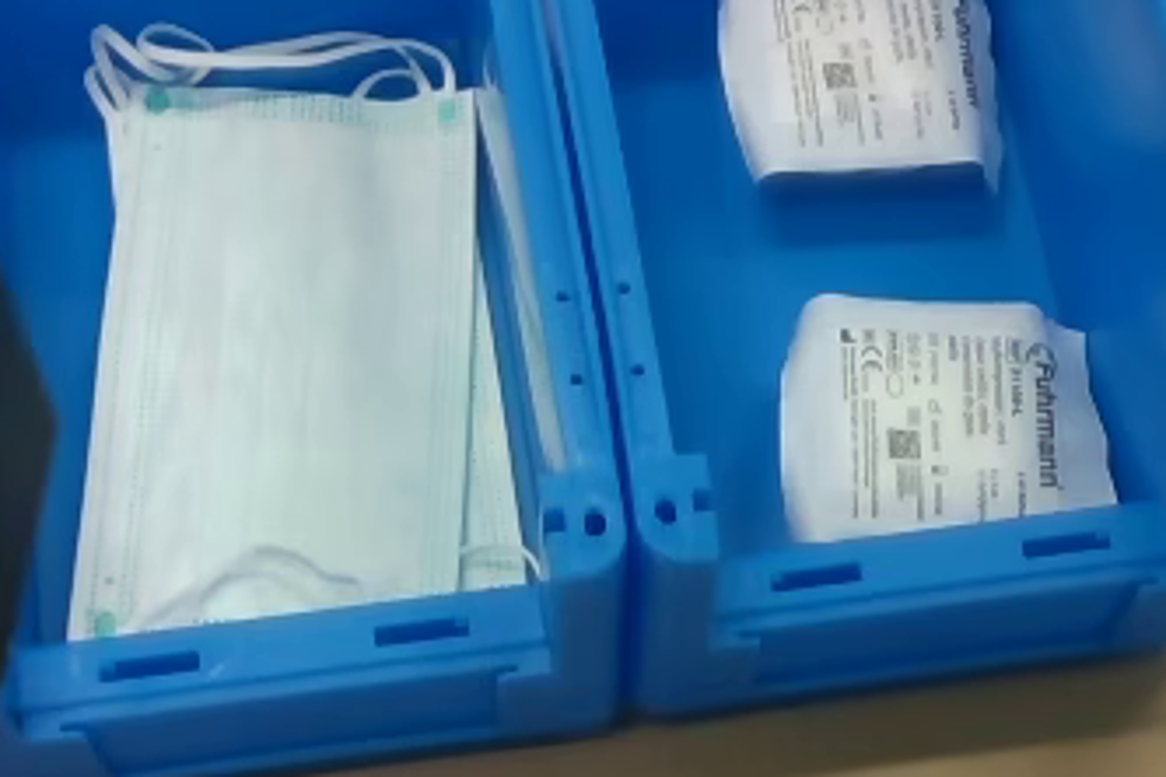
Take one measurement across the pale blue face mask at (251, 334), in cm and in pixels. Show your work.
True span ≈ 9.9 cm
Edges: (103, 334), (491, 334)
Span in pixels = 491 − 103 = 388 px
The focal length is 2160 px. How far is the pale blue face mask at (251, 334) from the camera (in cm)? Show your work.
Depth = focal length × true span / span in pixels = 2160 × 9.9 / 388 = 55.1 cm
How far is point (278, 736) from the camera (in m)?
0.499
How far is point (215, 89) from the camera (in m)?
0.599
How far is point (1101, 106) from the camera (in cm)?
54.9
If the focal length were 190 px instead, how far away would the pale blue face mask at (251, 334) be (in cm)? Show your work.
Depth = focal length × true span / span in pixels = 190 × 9.9 / 388 = 4.8 cm
